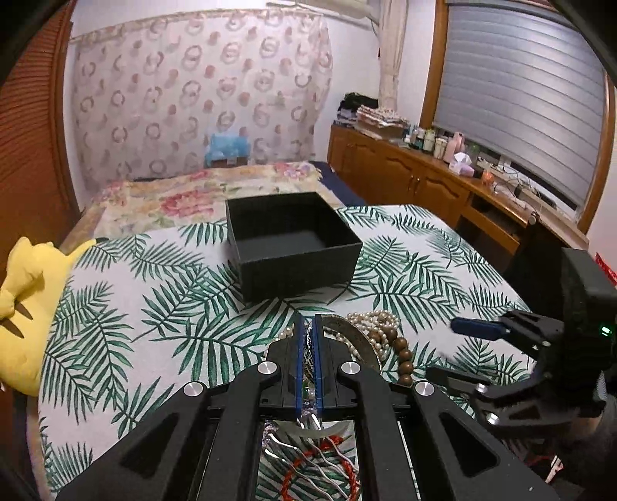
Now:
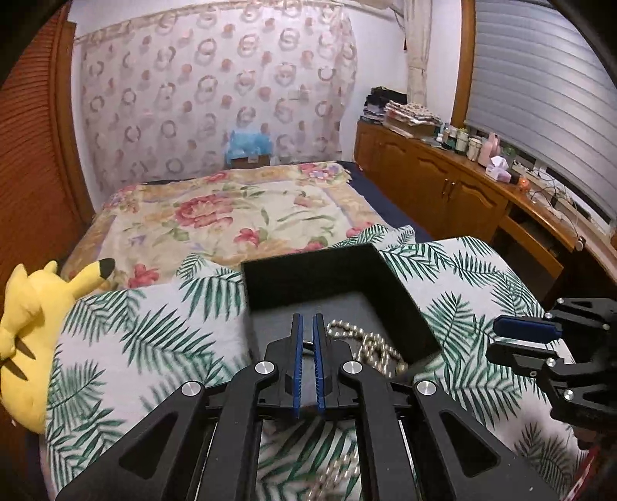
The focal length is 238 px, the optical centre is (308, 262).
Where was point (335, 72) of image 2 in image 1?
[311, 79]
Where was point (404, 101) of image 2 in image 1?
[375, 106]
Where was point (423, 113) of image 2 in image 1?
[393, 116]
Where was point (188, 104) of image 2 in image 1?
[173, 107]
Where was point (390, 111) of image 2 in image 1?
[361, 115]
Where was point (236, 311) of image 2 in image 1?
[221, 241]
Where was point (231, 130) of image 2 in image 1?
[212, 133]
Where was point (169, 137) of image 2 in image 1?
[153, 139]
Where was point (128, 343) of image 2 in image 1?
[137, 265]
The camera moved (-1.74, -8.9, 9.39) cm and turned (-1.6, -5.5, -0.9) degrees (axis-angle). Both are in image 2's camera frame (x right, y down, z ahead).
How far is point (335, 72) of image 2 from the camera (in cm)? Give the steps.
Match in image 1: (311, 79)
Lens distortion: too large to triangulate
Depth ≈ 148.5 cm
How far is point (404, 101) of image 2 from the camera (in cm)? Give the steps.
Match in image 1: (375, 106)
Lens distortion: too large to triangulate
Depth ≈ 154.6 cm
